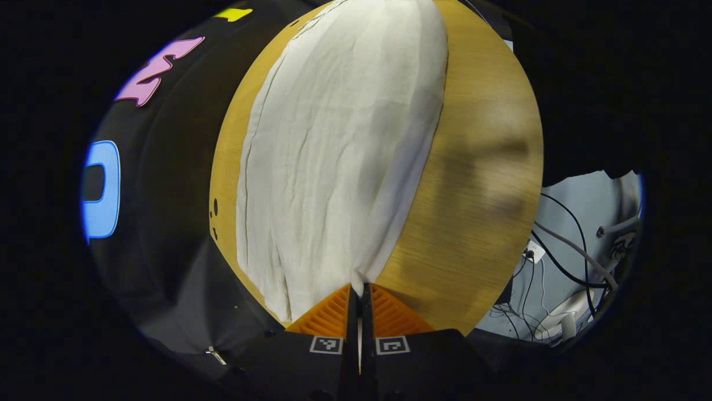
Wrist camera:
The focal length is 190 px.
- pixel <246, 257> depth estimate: 11 in
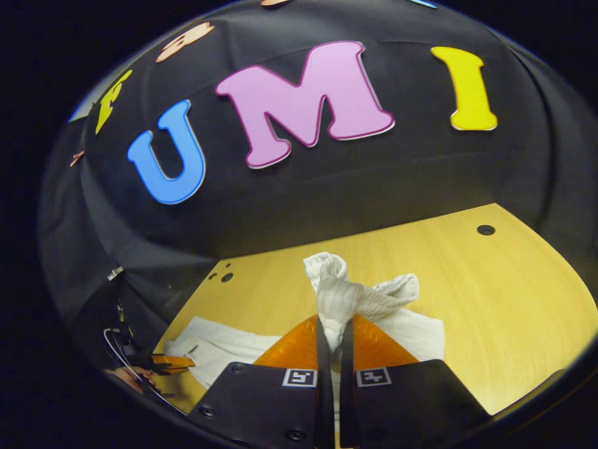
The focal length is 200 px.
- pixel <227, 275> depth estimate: 31 in
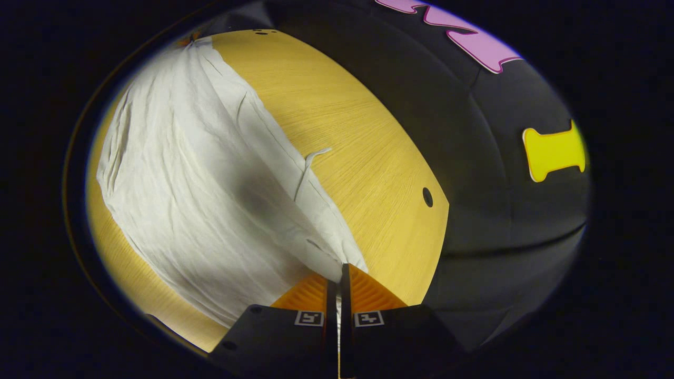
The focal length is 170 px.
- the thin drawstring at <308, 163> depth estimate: 7 in
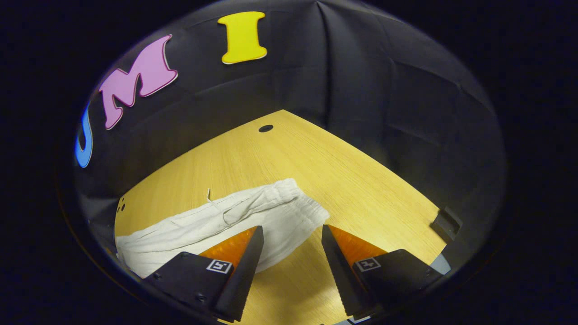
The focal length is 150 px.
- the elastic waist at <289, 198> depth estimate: 9 in
